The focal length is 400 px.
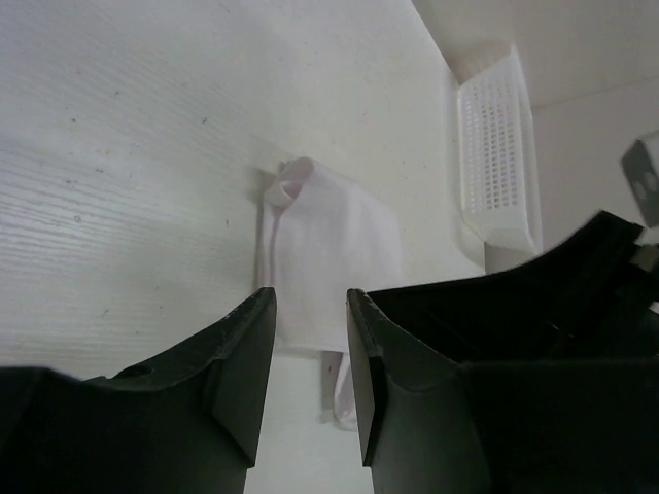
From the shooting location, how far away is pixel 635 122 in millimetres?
767

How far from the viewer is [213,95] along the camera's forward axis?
0.254m

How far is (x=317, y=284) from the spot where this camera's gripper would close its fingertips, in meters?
0.173

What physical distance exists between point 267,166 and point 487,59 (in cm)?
62.5

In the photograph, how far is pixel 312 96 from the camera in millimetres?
346

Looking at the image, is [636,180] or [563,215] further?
[563,215]

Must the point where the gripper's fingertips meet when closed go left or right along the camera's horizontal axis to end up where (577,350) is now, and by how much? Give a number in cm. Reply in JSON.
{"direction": "right", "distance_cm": 10.5}

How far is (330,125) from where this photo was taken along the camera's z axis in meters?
0.365

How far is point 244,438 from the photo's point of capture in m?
0.103

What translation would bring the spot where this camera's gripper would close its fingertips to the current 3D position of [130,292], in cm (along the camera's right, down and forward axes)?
(-9.1, 0.3, 5.0)

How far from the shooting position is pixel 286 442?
0.930 feet

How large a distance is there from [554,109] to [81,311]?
3.191ft

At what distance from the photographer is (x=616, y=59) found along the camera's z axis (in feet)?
2.354

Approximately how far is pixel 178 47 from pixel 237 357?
8.39 inches

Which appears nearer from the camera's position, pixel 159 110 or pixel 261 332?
pixel 261 332

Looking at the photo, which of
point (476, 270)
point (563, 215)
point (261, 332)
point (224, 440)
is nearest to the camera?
point (224, 440)

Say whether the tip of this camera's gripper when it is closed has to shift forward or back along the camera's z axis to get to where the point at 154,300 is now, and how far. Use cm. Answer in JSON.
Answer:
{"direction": "forward", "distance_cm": 6.1}

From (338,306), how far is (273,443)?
0.377ft

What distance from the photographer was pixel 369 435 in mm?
90

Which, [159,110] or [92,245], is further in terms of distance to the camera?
[159,110]

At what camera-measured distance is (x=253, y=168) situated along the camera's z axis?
0.918ft

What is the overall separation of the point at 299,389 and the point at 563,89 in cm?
84.2

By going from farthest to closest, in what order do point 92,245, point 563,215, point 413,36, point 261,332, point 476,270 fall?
point 563,215 → point 476,270 → point 413,36 → point 92,245 → point 261,332

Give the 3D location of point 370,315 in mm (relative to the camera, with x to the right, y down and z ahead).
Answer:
(13, 17, 111)

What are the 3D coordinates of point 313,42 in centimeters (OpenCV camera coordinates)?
(-0.7, -18.7, 35.5)

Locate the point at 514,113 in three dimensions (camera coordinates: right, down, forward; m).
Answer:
(0.318, -0.230, 0.658)

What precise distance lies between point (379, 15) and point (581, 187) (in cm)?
58.0
